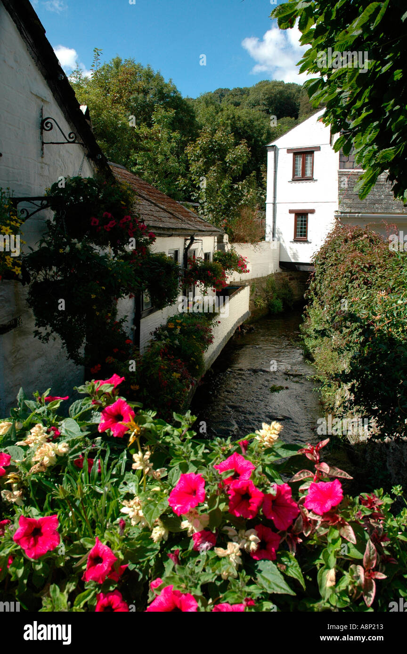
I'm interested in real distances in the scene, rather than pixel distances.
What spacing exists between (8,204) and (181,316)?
24.9 feet

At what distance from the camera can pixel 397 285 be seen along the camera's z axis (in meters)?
7.05

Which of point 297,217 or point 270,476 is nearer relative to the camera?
point 270,476

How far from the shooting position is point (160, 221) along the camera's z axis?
995cm

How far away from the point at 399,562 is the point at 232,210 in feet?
69.8

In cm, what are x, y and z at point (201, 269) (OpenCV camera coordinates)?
(-6, -161, 1230)

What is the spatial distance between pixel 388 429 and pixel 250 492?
3371mm

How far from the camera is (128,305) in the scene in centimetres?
873

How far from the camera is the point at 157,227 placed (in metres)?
9.04

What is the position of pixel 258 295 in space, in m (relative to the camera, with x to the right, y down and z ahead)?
(2.69, -1.52, 21.44)

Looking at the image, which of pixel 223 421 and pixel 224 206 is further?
pixel 224 206

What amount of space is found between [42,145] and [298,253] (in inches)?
783

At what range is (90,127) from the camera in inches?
256

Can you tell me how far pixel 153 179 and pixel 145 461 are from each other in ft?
70.2

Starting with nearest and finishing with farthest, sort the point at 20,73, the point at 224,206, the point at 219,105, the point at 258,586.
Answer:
the point at 258,586, the point at 20,73, the point at 224,206, the point at 219,105

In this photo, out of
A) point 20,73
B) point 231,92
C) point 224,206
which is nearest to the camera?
point 20,73

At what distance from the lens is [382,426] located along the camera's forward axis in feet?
17.3

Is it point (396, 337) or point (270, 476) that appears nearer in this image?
point (270, 476)

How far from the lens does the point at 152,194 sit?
13.5 meters

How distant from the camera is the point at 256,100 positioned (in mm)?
45469

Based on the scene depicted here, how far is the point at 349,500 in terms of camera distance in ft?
6.50

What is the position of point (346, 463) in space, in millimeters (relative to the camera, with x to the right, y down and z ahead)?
(2380, 2278, 7344)

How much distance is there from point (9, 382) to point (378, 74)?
4581 millimetres
